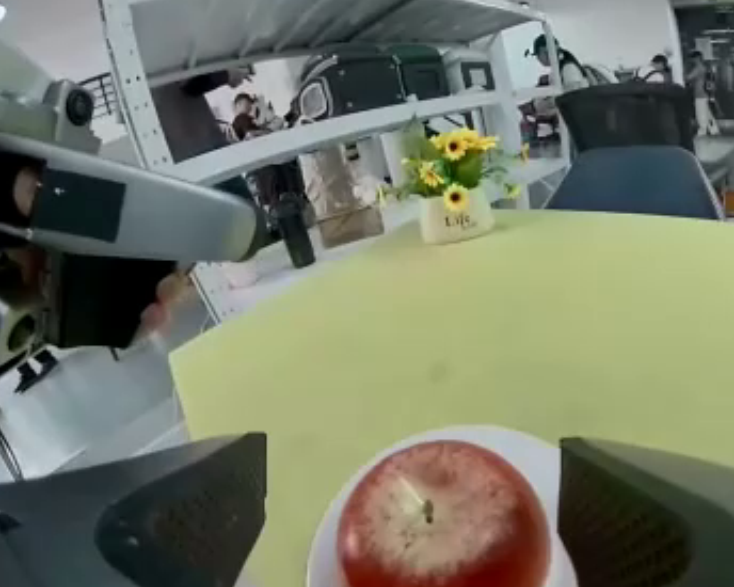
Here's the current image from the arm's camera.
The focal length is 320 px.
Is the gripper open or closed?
The gripper is open.

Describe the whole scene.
A gripper's two dark jaws are on either side of a red apple on a white plate, resting on a yellow-green table. A pot of yellow flowers sits at the table's far edge, and another robot arm is on the left. Behind are white metal shelves, a dark office chair and several people in a bright room.

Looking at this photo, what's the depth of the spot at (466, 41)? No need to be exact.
1672 millimetres.

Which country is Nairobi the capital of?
Nairobi is the capital of Kenya.

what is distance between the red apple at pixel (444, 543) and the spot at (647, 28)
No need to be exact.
6042 millimetres.

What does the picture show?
A robot gripper is positioned around a red apple on a white plate, on a yellow-green table with a pot of yellow flowers at the back.

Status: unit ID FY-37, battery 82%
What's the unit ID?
The unit ID is FY-37.

